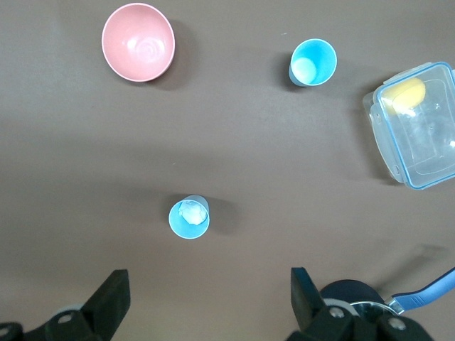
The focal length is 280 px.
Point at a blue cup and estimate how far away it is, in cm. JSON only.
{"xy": [313, 60], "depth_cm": 51.8}
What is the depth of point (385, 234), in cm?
57.9
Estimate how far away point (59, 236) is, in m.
0.619
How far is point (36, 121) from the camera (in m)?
0.579
